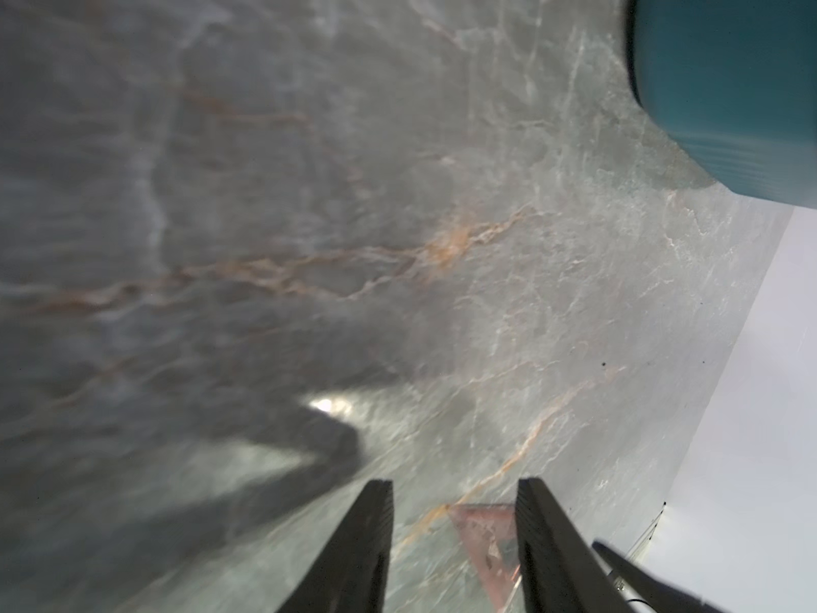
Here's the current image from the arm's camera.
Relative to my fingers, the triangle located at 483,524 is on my right.
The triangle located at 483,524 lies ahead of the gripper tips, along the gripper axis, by 0.04 metres.
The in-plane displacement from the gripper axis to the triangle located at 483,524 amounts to 0.02 metres right and 0.07 metres down.
